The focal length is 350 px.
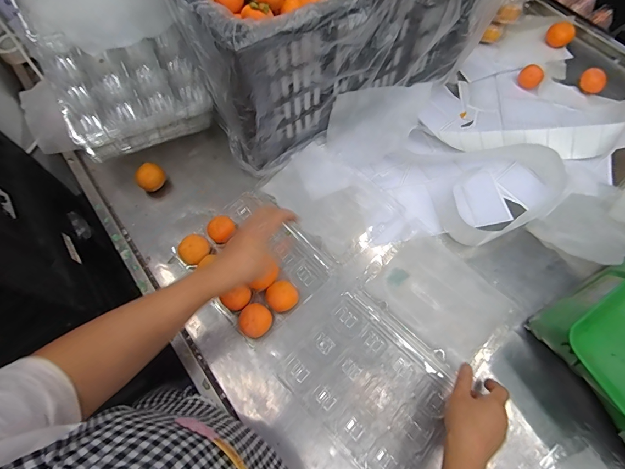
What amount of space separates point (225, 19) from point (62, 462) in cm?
48.6

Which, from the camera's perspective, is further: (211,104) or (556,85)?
(556,85)

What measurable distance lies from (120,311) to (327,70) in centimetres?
43.5

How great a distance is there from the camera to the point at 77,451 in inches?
9.10

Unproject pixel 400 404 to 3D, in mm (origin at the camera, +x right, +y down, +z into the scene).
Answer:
(128, 246, 508)

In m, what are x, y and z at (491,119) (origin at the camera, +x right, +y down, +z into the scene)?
(0.376, -0.242, 0.738)

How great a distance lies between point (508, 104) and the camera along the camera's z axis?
752mm

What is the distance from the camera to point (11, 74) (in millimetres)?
806

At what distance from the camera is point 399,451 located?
1.579ft

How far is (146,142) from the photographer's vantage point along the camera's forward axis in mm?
664

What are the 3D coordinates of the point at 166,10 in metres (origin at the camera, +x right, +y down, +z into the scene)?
(-0.248, -0.380, 0.594)

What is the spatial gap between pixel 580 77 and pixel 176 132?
858 millimetres

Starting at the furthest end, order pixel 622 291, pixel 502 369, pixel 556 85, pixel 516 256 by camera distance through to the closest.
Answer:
pixel 556 85, pixel 516 256, pixel 502 369, pixel 622 291

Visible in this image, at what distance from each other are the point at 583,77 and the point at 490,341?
62.1 centimetres

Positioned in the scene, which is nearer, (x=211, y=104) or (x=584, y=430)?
(x=584, y=430)

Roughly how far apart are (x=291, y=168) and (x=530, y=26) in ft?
2.288

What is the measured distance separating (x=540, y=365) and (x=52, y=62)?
91.0 cm

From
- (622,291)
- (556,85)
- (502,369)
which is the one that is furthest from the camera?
(556,85)

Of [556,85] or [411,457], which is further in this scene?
[556,85]

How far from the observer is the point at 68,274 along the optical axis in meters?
0.521

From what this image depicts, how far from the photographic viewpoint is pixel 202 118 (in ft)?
2.195

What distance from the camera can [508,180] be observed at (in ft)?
2.207

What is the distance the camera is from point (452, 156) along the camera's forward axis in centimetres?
69.6
